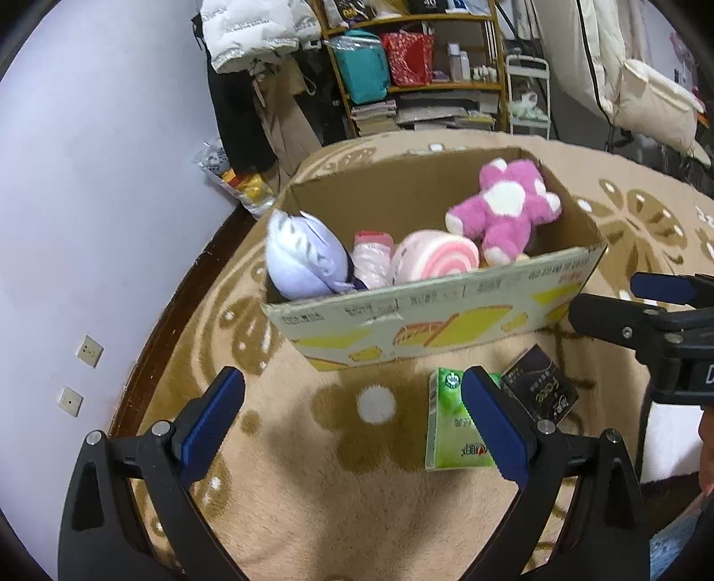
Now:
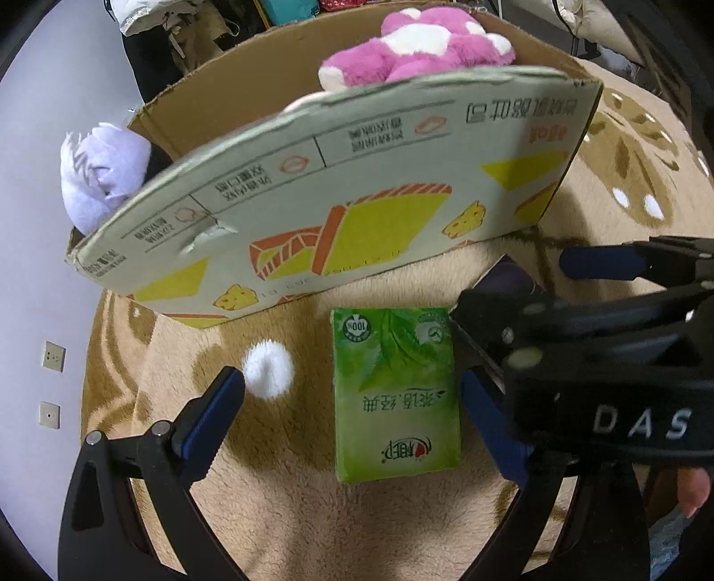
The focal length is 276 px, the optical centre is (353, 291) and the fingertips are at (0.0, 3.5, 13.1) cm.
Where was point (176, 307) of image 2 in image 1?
[322, 353]
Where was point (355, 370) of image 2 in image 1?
[451, 403]
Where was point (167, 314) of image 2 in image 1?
[309, 357]
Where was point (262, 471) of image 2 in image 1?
[363, 473]
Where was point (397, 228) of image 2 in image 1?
[478, 326]
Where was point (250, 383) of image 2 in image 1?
[362, 412]
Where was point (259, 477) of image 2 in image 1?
[360, 478]
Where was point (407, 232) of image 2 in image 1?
[482, 328]
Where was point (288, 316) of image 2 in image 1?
[393, 370]
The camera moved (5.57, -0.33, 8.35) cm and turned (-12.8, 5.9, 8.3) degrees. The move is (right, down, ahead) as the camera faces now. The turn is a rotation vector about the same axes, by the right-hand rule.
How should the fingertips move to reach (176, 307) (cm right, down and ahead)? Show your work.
Match in image 1: (322, 353)
Lens distortion: too large to triangulate
Depth by eye ≈ 13.0 cm
Right of the camera ≈ -9.8 cm
Down from the camera ≈ 0.9 cm
Offset = (right, down, depth) - fingertips = (-9.8, 0.9, 13.0) - (0.0, 3.5, 13.1) = (-9.8, -2.6, -0.1) cm
Between the fingers? no
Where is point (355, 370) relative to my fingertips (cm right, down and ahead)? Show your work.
Match in image 1: (451, 403)
Lens distortion: too large to triangulate
Depth by eye ≈ 10.6 cm
Right of the camera = (x - centre x) × depth / focal length = (355 - 353) × 10.6 / 276 = 0.1 cm
Down from the camera = (y - centre y) × depth / focal length = (370 - 291) × 10.6 / 276 = 3.0 cm
Offset = (right, down, depth) - fingertips = (0.1, 3.0, 10.6) - (0.0, 3.5, 13.1) = (0.1, -0.5, -2.5) cm
Between the fingers? yes
